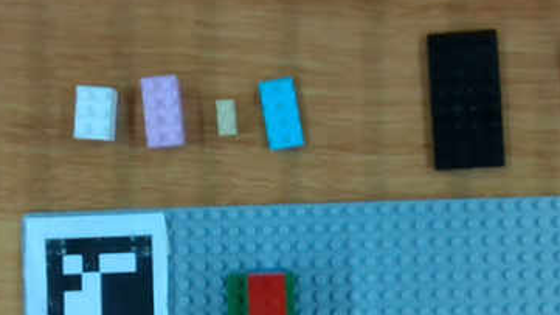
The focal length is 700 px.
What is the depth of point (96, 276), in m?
0.331
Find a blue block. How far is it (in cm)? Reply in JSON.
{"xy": [280, 100], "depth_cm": 32.9}
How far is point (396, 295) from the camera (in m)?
0.329
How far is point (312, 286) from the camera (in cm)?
33.0
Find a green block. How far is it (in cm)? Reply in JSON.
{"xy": [238, 312], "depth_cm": 32.7}
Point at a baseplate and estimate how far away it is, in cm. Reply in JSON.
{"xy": [551, 284], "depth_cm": 32.8}
